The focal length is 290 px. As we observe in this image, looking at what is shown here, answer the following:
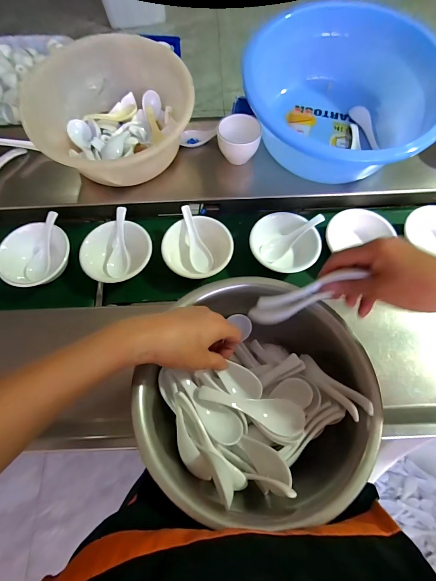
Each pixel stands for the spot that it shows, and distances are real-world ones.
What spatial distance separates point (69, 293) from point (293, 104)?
0.56 metres

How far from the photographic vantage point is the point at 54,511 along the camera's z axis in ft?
3.44

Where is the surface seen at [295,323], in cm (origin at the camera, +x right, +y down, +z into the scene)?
(10.6, 4.5, 40.4)

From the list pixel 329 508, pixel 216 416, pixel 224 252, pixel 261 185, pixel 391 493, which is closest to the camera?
pixel 329 508

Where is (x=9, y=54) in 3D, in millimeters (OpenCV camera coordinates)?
(-1028, -1161, 1444)

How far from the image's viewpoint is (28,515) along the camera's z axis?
1.09 meters

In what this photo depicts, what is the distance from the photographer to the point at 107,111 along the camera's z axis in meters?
0.58

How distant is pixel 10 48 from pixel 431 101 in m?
1.93

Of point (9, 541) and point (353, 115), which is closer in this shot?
point (353, 115)

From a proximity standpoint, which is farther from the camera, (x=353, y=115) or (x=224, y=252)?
(x=353, y=115)

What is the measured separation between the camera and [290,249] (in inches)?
19.94

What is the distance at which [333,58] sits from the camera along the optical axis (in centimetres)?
52.8

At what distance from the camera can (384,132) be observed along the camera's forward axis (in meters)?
0.56

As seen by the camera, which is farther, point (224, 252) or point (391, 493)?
point (391, 493)

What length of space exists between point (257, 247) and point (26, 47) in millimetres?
1810

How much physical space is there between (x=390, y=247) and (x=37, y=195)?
0.82m

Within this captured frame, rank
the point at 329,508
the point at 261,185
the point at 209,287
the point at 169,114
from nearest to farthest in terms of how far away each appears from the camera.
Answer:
the point at 329,508
the point at 209,287
the point at 169,114
the point at 261,185

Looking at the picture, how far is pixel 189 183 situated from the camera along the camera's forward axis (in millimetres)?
577

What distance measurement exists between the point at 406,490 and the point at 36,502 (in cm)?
135.1

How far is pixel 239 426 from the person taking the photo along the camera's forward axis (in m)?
0.32

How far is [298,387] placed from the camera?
330 mm

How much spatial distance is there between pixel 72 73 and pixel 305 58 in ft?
1.38

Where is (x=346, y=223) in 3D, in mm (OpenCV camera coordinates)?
(231, -119, 526)
